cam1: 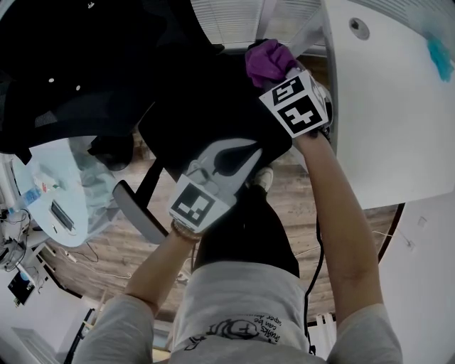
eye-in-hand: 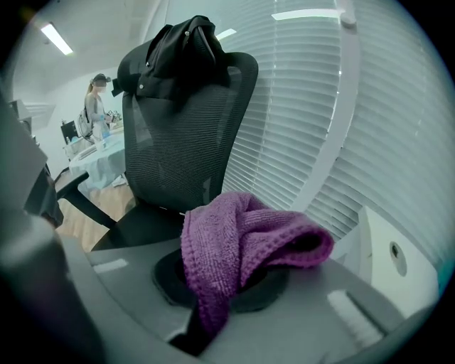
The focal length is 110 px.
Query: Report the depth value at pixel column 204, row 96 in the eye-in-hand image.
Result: The camera's distance to pixel column 204, row 96 in the eye-in-hand image comes out to 221 millimetres.
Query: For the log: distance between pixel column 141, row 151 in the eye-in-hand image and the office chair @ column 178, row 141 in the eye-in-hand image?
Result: The Euclidean distance from pixel column 141, row 151 in the eye-in-hand image to the office chair @ column 178, row 141 in the eye-in-hand image measures 169 millimetres.
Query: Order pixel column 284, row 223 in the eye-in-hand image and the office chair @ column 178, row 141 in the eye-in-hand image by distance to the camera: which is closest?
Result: When pixel column 284, row 223 in the eye-in-hand image and the office chair @ column 178, row 141 in the eye-in-hand image are compared by distance to the camera, the closer is pixel column 284, row 223 in the eye-in-hand image.
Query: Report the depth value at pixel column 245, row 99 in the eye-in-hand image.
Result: Looking through the camera, pixel column 245, row 99 in the eye-in-hand image is about 204 millimetres away.
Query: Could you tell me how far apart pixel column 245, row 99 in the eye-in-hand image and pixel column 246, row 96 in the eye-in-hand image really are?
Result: The vector from pixel column 245, row 99 in the eye-in-hand image to pixel column 246, row 96 in the eye-in-hand image has a length of 9 millimetres.
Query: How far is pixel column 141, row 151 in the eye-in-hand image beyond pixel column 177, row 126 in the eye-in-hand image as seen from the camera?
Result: The front-to-back separation from pixel column 177, row 126 in the eye-in-hand image back to pixel column 141, row 151 in the eye-in-hand image is 50 millimetres.
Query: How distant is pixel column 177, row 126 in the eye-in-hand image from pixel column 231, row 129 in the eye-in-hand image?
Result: The Euclidean distance from pixel column 231, row 129 in the eye-in-hand image to pixel column 177, row 126 in the eye-in-hand image measures 152 millimetres.
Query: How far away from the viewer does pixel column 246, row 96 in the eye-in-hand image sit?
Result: Pixel column 246, row 96 in the eye-in-hand image is at a depth of 201 millimetres.
